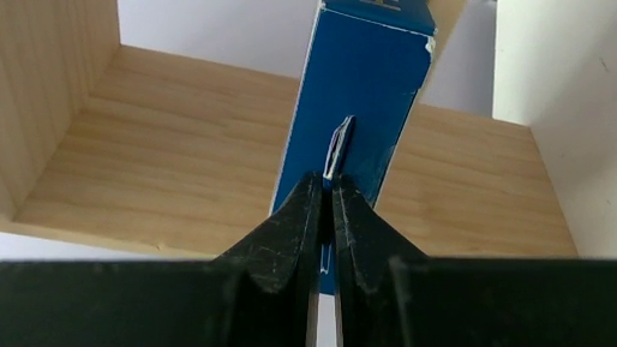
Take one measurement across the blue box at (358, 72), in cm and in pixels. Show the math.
Real span ≈ 3.2 cm
Endpoints: (307, 61), (419, 87)
Span in pixels = √((419 − 307)² + (87 − 61)²) = 115 px
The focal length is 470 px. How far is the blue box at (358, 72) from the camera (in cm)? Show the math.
Depth = focal length × real span / span in pixels = 470 × 3.2 / 115 = 13.1 cm
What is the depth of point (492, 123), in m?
0.48
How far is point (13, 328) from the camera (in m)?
0.03
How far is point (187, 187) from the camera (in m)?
0.34
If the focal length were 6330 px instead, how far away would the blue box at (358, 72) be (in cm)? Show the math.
Depth = focal length × real span / span in pixels = 6330 × 3.2 / 115 = 176.1 cm
